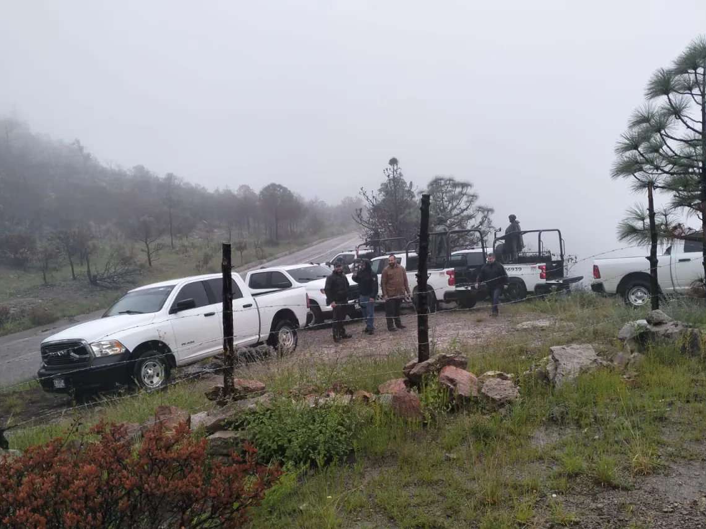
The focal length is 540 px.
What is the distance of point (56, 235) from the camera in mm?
31976

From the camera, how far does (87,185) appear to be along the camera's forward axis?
57.6 m

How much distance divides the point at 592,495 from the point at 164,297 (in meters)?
7.52

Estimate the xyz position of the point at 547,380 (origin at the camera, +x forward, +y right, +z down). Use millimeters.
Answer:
(5610, 2020, 1203)

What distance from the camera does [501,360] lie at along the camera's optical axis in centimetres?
668

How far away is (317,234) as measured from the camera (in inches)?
2207

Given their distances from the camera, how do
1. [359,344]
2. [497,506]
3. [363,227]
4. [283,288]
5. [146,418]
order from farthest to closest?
1. [363,227]
2. [283,288]
3. [359,344]
4. [146,418]
5. [497,506]

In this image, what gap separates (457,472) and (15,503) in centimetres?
278

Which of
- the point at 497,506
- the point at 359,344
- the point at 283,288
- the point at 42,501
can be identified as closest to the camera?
the point at 42,501

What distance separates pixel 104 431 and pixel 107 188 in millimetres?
61461

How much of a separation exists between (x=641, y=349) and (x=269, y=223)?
4256cm

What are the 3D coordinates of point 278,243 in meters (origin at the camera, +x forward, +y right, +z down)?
(44.73, -6.13, -1.74)

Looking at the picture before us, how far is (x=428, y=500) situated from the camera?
360 cm

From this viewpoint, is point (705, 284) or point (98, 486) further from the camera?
point (705, 284)

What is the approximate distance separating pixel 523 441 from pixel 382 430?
1.14m

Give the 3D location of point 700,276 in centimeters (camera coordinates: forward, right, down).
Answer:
(1022, 658, 22)

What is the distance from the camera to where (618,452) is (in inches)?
161

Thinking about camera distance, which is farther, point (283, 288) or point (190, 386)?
point (283, 288)

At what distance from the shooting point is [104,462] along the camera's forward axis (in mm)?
2846

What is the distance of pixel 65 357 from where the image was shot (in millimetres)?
8056

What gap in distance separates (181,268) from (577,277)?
21519 millimetres

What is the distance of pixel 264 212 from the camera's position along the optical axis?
162ft

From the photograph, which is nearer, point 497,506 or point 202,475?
point 202,475
